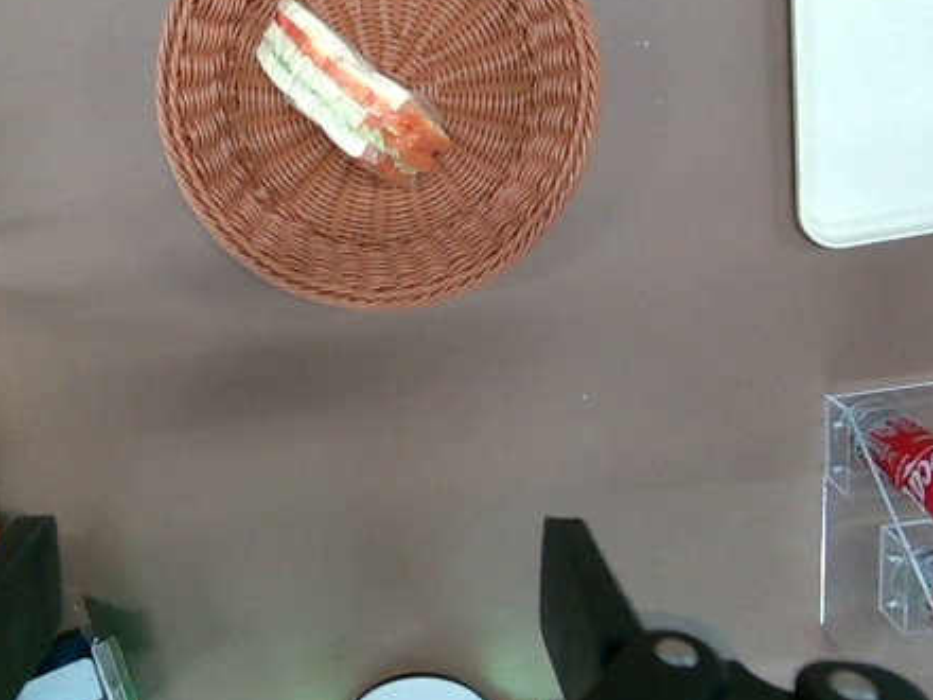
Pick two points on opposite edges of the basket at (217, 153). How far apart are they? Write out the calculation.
Real span ≈ 29.2 cm
Edges: (157, 69), (599, 96)
Span in the image = √((599 - 157)² + (96 - 69)²) = 443 px
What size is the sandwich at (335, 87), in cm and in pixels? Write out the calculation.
Real span ≈ 14.8 cm
Edges: (266, 32), (433, 166)
Span in the image = √((433 - 266)² + (166 - 32)²) = 214 px
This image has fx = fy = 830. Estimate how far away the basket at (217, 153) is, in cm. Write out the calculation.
Distance = focal length × real span / span in the image = 830 × 29.2 / 443 = 54.7 cm
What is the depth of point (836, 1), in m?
0.580
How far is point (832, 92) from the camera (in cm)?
59.7
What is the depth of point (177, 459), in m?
0.670
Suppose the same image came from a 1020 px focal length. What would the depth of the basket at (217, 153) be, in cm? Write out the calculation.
Distance = focal length × real span / span in the image = 1020 × 29.2 / 443 = 67.2 cm
